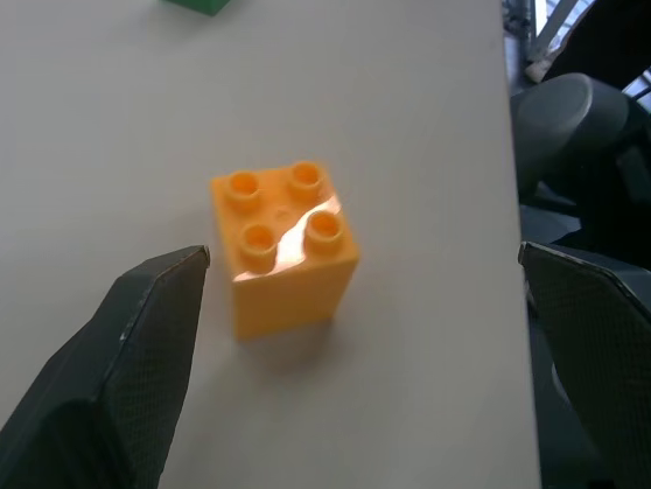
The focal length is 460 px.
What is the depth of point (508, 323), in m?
0.13
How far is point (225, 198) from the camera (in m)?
0.10
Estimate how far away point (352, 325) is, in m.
0.12
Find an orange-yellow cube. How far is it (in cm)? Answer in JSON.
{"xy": [285, 232], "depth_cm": 10.3}
